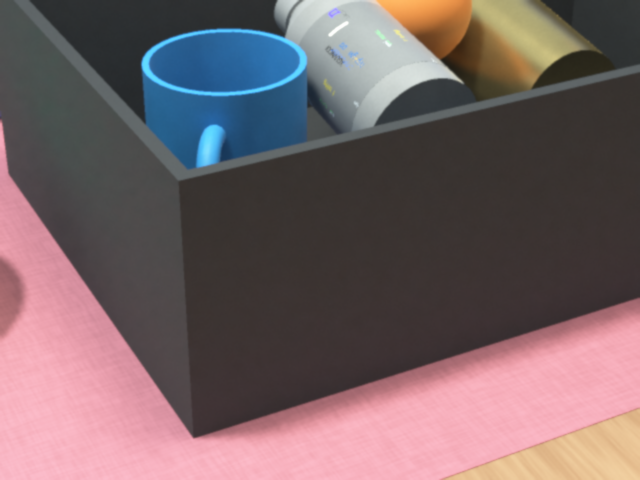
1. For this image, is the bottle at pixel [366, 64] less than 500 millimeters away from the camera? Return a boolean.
False
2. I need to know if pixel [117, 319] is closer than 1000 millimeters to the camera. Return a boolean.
True
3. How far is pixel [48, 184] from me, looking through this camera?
695 millimeters.
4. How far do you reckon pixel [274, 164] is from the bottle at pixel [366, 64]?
132 millimeters.
